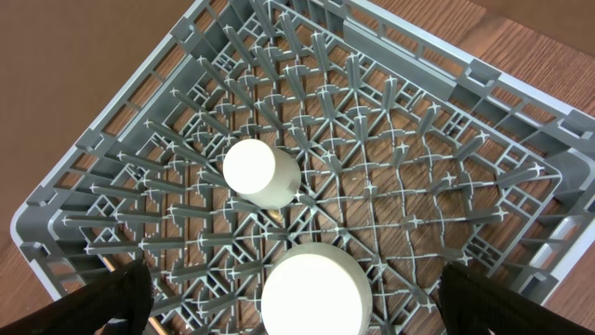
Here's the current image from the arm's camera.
Side to side, the width of the white cup is about 6.3 cm.
As the crow flies, the upturned bowl at column 314, row 293 to the white cup at column 253, row 171 is 13.2 cm.
When the grey rack and the upturned bowl are compared by distance to the camera, the closer is the upturned bowl.
